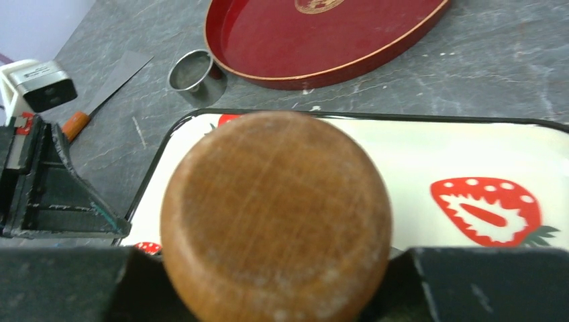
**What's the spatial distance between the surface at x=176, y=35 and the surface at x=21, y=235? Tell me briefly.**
It's about 330 millimetres.

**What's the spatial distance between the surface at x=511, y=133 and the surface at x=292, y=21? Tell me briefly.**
It's about 252 millimetres.

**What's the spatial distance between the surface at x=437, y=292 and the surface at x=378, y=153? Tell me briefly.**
It's about 203 millimetres.

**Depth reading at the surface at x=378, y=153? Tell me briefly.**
Roughly 225 millimetres.

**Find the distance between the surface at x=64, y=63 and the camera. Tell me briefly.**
I'd estimate 562 millimetres.

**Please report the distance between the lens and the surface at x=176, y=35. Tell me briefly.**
Estimated at 438 millimetres.

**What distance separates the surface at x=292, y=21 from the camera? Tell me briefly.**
About 340 millimetres from the camera.

